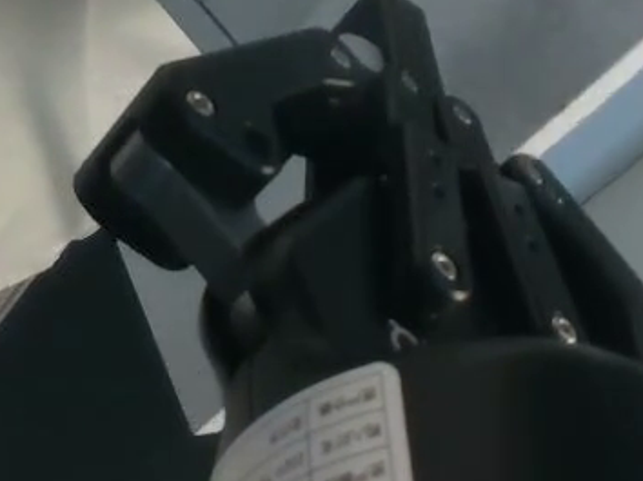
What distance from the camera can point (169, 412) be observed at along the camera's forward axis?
122.2 cm

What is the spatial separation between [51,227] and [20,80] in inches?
12.30

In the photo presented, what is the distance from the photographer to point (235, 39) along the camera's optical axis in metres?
0.504

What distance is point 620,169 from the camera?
467mm

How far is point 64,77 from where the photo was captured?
27.64 inches

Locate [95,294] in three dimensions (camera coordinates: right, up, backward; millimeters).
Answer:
(-253, -62, -1226)

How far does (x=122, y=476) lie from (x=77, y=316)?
0.181 meters

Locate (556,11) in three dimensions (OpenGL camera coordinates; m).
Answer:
(0.053, 0.052, -0.254)

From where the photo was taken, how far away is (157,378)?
4.030ft

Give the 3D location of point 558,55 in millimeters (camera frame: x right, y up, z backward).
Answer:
(53, 42, -255)

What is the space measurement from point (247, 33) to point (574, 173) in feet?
0.517

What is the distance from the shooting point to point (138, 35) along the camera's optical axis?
72.9 centimetres

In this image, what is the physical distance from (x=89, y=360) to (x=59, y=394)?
0.167 feet

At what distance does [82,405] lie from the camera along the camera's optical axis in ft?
3.895

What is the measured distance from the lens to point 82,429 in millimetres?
1177

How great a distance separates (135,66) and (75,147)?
0.302ft

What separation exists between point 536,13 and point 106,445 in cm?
100.1

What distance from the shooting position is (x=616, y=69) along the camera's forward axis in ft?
0.818
